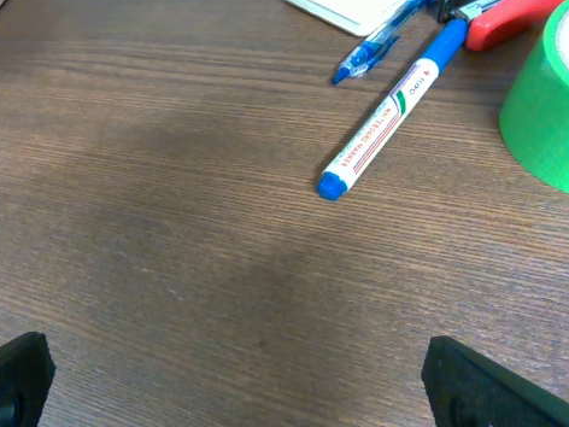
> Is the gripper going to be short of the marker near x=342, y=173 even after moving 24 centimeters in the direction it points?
No
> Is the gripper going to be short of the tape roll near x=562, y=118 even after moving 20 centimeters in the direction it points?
No
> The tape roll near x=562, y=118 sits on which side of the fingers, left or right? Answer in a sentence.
Compared with the jaws, the tape roll near x=562, y=118 is off to the right.
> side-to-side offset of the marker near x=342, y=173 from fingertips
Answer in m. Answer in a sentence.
The lateral move that lines the hand up with the marker near x=342, y=173 is 0.051 meters right.
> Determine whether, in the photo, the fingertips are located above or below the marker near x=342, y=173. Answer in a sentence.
The fingertips appear below the marker near x=342, y=173 in the photo.
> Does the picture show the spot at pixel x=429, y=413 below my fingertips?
Yes.
